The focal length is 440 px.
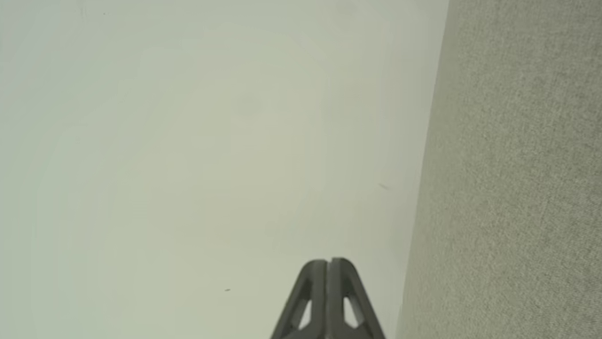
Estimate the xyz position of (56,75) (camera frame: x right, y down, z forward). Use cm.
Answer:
(-28.6, -10.8, 55.4)

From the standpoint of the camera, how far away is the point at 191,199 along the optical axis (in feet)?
2.085

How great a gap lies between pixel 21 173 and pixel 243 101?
0.290 m

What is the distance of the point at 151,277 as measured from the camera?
62.3 cm

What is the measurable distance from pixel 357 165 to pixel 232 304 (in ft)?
0.927

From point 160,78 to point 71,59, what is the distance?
0.327ft

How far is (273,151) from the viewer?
2.018 feet

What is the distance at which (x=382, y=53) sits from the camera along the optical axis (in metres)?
0.565

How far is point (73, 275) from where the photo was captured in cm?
61.3

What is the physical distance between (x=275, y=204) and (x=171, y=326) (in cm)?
23.6

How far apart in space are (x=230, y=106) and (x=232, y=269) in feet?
0.786

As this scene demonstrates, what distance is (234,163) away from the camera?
62.1cm

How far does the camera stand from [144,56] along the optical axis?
0.577 meters

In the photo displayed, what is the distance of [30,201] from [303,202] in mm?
353

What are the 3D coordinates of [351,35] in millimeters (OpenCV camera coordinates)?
(64, -163, 560)

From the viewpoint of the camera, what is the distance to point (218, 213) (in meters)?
0.643

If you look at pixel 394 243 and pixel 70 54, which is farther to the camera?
pixel 394 243

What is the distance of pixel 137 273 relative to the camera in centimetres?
61.9

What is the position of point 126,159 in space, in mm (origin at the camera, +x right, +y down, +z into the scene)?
(-230, -12, 609)
